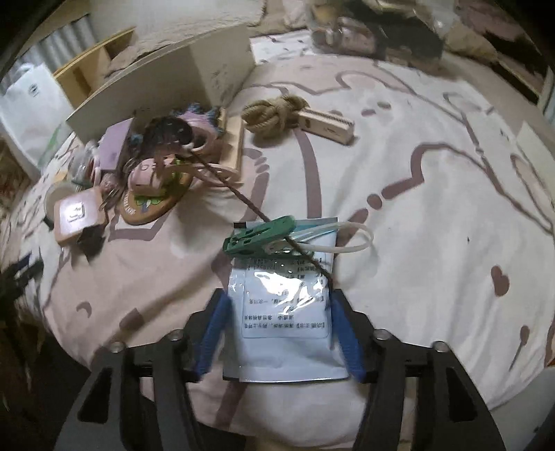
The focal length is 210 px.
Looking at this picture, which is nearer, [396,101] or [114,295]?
[114,295]

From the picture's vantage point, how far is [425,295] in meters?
0.10

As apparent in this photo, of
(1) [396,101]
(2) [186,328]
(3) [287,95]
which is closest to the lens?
(2) [186,328]

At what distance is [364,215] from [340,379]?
0.11m

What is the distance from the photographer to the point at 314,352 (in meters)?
0.10

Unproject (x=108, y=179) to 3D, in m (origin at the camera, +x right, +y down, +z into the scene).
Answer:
(-0.204, -0.070, 0.187)

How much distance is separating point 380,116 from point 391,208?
0.468 ft

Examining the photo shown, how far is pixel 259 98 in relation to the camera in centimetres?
25.2

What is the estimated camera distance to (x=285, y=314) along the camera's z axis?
0.360ft

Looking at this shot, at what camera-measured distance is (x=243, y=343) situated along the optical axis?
0.350ft

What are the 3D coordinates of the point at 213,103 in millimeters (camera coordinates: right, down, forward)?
(-82, -169, 220)

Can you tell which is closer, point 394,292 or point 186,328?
point 186,328

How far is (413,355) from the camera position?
0.06 m

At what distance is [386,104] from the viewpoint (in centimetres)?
21.6

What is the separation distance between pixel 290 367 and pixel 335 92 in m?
0.32

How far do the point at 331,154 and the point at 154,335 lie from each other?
0.20 metres

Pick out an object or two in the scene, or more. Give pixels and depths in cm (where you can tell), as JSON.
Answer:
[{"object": "dark cord", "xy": [243, 198]}, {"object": "green clothes peg", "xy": [260, 236], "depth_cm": 11.2}, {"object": "light-blue foil sachet", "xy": [284, 312], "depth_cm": 11.0}]

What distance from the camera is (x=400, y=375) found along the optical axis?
51 millimetres
